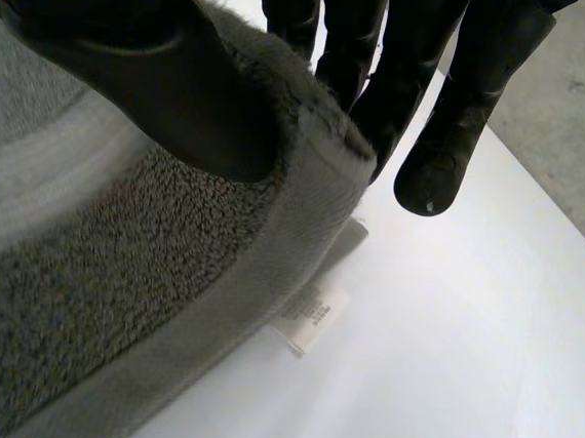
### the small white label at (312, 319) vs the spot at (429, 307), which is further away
The spot at (429, 307).

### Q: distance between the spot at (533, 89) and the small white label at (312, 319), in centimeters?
47.8 centimeters.

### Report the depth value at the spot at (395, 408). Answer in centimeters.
21.7 centimeters.

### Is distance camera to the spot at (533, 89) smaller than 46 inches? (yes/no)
Yes.

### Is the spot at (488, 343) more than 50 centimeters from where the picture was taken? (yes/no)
No.

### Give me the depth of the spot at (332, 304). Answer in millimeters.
224 millimeters.

